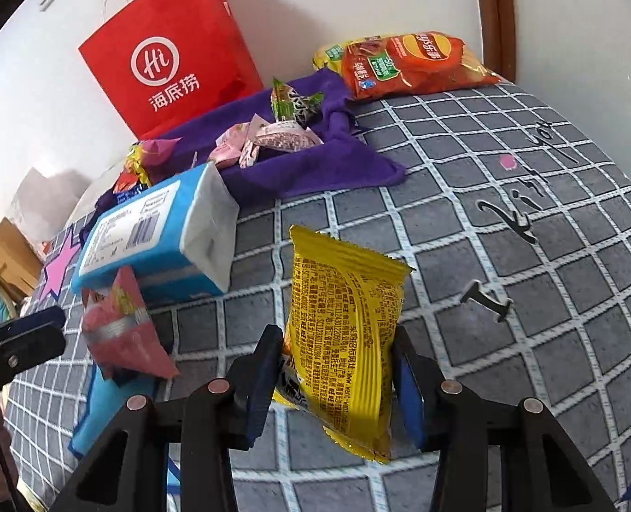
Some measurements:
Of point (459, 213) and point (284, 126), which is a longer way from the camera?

point (284, 126)

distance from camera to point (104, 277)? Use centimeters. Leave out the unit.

17.2

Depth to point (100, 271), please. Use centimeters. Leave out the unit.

17.1

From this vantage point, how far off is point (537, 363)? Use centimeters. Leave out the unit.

10.0

